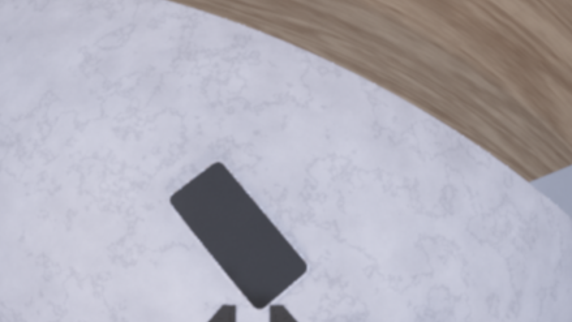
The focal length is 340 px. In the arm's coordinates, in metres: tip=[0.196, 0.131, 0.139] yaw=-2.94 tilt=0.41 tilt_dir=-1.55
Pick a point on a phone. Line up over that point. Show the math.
Phone: at (239, 235)
Where the gripper would land: (239, 297)
Offset right in the picture ≈ 0.000 m
Offset up in the picture ≈ 0.059 m
Picture right, in the arm's axes = (cos(yaw), sin(yaw)) = (cos(-2.94), sin(-2.94)) = (-0.980, -0.200)
Picture up, in the arm's axes = (-sin(yaw), cos(yaw)) = (0.200, -0.980)
Move = offset right × picture right + offset up × picture up = 0.000 × (-0.980, -0.200) + 0.059 × (0.200, -0.980) = (0.012, -0.058) m
Target = tip + move = (0.196, 0.131) + (0.012, -0.058) = (0.208, 0.073) m
Length of the move = √(0.012² + (-0.058)²) = 0.059 m
Lined up before moving (within 0.02 m)? 0.059 ≥ 0.02, so no
